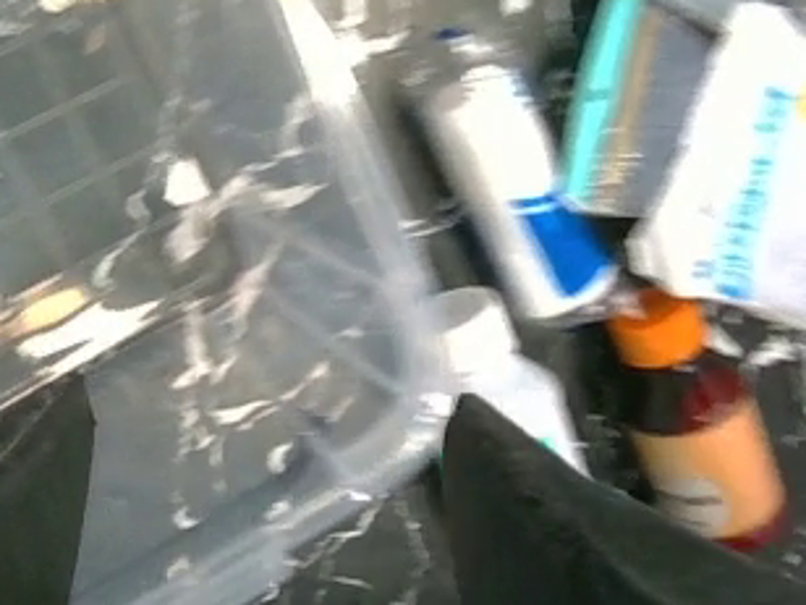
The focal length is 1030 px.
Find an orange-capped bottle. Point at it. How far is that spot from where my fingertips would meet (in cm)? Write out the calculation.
Where the fingertips would meet: pixel (261, 408), depth ≈ 14.9 cm
Orange-capped bottle: pixel (692, 412), depth ≈ 35.2 cm
Ahead = object depth - fingertip depth = 35.2 - 14.9 = 20.3 cm
Right of the fingertips ≈ 14.6 cm
Down from the fingertips ≈ 2.8 cm
Distance = √(ahead² + right² + down²) = √(20.3² + 14.6² + 2.8²) = 25.2 cm
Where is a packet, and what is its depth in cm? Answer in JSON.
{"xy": [791, 153], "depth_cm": 34.5}
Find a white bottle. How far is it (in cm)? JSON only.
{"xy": [482, 347], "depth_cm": 32.2}
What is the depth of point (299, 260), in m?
0.333
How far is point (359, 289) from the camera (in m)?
0.342
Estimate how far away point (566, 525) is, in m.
0.092
